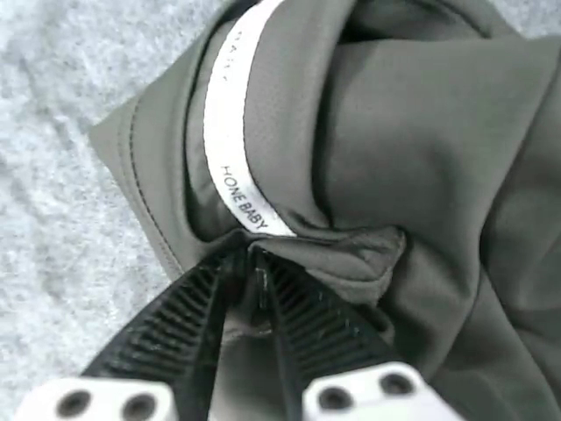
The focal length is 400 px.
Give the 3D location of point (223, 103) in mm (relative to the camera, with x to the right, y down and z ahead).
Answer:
(-13, -26, 102)

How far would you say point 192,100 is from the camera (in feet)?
0.347

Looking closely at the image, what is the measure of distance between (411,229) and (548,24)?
6.5cm

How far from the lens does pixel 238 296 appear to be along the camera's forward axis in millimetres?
120

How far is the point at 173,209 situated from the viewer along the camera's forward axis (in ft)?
0.380

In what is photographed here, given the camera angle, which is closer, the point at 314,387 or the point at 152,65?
the point at 314,387

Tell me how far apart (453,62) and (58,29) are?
105 millimetres

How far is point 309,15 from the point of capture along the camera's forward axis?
93mm

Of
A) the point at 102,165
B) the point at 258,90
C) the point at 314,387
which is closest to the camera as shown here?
the point at 314,387

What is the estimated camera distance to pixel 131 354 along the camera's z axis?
0.085 meters

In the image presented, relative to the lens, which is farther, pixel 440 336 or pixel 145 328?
pixel 440 336

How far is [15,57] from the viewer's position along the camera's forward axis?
0.379 feet

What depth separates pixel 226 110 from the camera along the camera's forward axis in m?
0.102

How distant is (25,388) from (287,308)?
0.112 meters

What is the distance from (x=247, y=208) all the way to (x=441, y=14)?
0.233 ft

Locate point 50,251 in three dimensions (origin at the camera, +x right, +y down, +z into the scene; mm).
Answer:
(-73, 15, 130)

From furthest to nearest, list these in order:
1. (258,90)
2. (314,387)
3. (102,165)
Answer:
(102,165)
(258,90)
(314,387)

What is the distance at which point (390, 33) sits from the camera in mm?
104

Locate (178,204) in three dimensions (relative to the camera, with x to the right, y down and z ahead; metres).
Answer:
(-0.028, 0.000, 0.114)

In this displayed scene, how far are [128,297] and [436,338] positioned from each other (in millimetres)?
97

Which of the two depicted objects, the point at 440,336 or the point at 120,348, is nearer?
the point at 120,348

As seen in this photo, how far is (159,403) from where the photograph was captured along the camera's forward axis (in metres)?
0.071

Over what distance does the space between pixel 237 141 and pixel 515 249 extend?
0.260 ft
